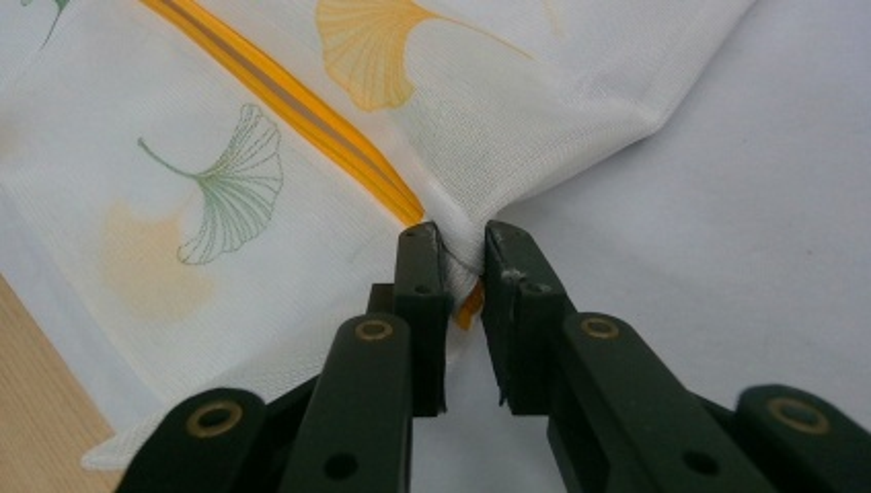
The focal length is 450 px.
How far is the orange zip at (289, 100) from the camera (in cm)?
16.2
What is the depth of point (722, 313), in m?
0.108
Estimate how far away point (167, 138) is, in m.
0.171
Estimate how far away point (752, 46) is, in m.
0.123
